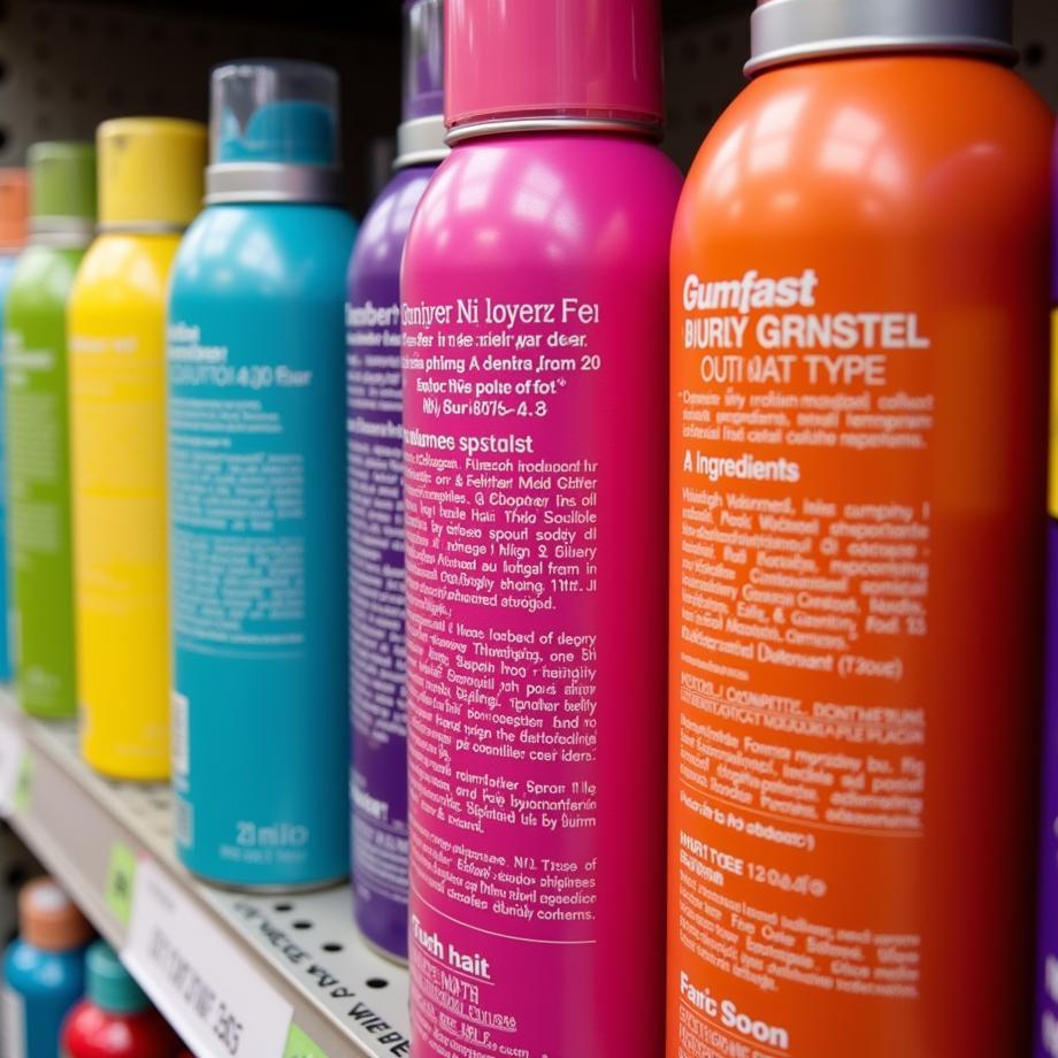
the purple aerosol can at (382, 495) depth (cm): 45.8
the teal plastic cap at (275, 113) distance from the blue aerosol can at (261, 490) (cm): 10.3
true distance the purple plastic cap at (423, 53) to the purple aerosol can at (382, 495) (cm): 10.7
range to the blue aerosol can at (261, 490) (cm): 50.1
